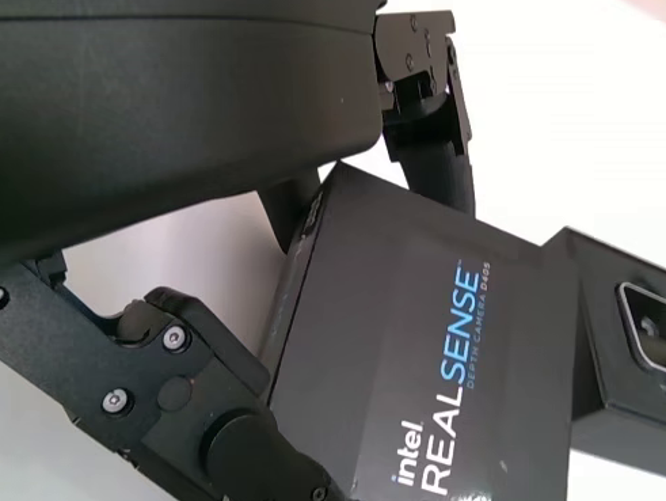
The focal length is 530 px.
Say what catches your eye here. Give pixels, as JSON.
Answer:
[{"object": "lid", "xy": [442, 382]}]

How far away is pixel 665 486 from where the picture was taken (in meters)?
0.217

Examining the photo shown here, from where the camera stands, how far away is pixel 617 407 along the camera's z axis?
185mm

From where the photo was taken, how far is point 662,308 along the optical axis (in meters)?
0.218

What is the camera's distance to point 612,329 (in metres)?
0.203

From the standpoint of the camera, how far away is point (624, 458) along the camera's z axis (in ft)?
0.690

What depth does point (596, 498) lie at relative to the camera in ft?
0.662

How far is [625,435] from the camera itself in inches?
7.70
